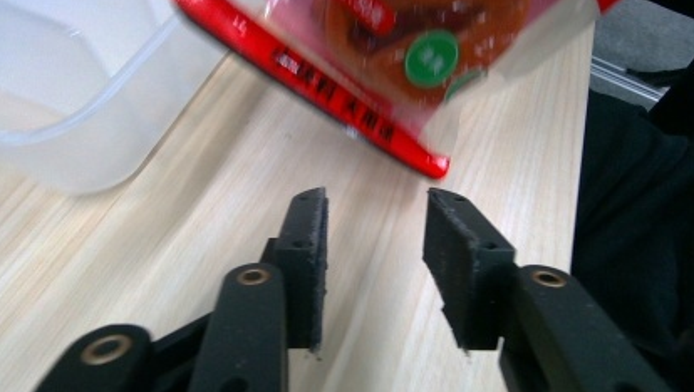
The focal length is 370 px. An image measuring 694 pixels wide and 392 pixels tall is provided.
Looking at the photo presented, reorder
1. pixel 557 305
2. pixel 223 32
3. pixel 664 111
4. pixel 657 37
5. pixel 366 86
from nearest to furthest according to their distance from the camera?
1. pixel 557 305
2. pixel 223 32
3. pixel 366 86
4. pixel 664 111
5. pixel 657 37

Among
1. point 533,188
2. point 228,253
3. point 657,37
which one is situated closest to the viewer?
point 228,253

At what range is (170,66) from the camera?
0.14 meters

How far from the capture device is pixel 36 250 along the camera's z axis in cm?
13.6

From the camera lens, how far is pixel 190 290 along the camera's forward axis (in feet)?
0.45

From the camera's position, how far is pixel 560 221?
0.17 meters

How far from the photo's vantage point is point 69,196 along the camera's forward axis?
0.480ft

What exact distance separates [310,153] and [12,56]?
0.13 m

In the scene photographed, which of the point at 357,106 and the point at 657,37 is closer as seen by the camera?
the point at 357,106

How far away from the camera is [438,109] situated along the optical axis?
0.13 meters

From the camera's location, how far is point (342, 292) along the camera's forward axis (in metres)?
0.14

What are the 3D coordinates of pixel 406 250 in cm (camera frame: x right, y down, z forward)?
(2.5, 2.3, 15.6)

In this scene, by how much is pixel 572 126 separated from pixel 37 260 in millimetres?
257

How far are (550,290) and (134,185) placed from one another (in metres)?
0.15

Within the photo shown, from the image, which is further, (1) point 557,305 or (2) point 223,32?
(2) point 223,32

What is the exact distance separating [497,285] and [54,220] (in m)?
0.16

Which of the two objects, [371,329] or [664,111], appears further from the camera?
[664,111]

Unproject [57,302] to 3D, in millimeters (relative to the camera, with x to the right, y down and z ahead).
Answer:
(-104, 38, 129)

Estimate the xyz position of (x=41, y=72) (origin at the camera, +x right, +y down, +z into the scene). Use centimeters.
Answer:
(-13.2, -5.3, 15.5)

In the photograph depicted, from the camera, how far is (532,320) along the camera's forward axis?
2.45 inches

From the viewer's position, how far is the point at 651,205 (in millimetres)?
257

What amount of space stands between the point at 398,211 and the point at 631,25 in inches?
69.44

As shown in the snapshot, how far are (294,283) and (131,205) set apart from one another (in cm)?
10.7
